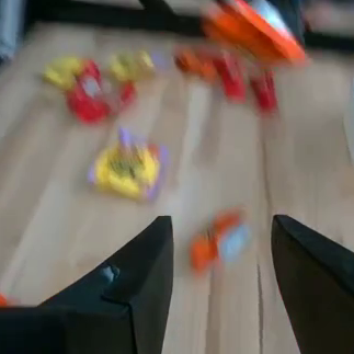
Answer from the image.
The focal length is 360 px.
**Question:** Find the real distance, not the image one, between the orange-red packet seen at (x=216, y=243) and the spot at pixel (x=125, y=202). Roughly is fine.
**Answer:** About 11 cm

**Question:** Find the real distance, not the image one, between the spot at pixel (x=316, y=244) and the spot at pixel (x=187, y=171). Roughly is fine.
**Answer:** About 32 cm

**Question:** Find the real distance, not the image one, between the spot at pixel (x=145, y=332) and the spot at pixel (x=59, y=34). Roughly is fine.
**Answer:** About 62 cm

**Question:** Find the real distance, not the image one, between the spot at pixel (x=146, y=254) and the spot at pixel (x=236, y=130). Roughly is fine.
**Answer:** About 39 cm

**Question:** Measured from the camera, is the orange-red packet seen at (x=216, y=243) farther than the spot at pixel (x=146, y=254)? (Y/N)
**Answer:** Y

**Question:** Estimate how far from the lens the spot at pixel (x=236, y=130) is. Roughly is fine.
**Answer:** About 45 cm

